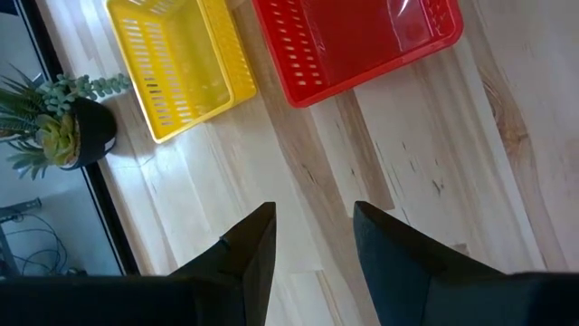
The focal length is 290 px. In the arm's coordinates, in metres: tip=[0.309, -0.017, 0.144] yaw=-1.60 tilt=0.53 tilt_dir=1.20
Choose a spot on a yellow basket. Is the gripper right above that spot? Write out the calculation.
Yellow basket: at (177, 39)
Spot straight below the gripper: (397, 158)
Gap right in the picture ≈ -0.242 m
Gap up in the picture ≈ 0.122 m
Picture right, in the arm's axes = (cos(yaw), sin(yaw)) = (cos(-1.60), sin(-1.60)) = (-0.029, -1.000)
Picture up, in the arm's axes = (-sin(yaw), cos(yaw)) = (1.000, -0.029)
Move = gap right × picture right + gap up × picture up = -0.242 × (-0.029, -1.000) + 0.122 × (1.000, -0.029) = (0.129, 0.238) m
Target = tip + move = (0.309, -0.017) + (0.129, 0.238) = (0.438, 0.221) m
Length of the move = √(0.129² + 0.238²) = 0.271 m
Lined up (within 0.02 m)? 0.271 ≥ 0.02, so no
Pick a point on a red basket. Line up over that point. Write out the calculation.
Red basket: at (340, 41)
Spot straight below the gripper: (397, 158)
Gap right in the picture ≈ -0.049 m
Gap up in the picture ≈ 0.098 m
Picture right, in the arm's axes = (cos(yaw), sin(yaw)) = (cos(-1.60), sin(-1.60)) = (-0.029, -1.000)
Picture up, in the arm's axes = (-sin(yaw), cos(yaw)) = (1.000, -0.029)
Move = gap right × picture right + gap up × picture up = -0.049 × (-0.029, -1.000) + 0.098 × (1.000, -0.029) = (0.099, 0.046) m
Target = tip + move = (0.309, -0.017) + (0.099, 0.046) = (0.408, 0.029) m
Length of the move = √(0.099² + 0.046²) = 0.109 m
Lined up already (within 0.02 m)? 0.109 ≥ 0.02, so no
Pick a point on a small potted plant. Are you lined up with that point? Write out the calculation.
Small potted plant: at (57, 125)
Spot straight below the gripper: (397, 158)
Gap right in the picture ≈ -0.377 m
Gap up in the picture ≈ 0.026 m
Picture right, in the arm's axes = (cos(yaw), sin(yaw)) = (cos(-1.60), sin(-1.60)) = (-0.029, -1.000)
Picture up, in the arm's axes = (-sin(yaw), cos(yaw)) = (1.000, -0.029)
Move = gap right × picture right + gap up × picture up = -0.377 × (-0.029, -1.000) + 0.026 × (1.000, -0.029) = (0.037, 0.376) m
Target = tip + move = (0.309, -0.017) + (0.037, 0.376) = (0.346, 0.359) m
Length of the move = √(0.037² + 0.376²) = 0.378 m
Lined up (within 0.02 m)? 0.378 ≥ 0.02, so no
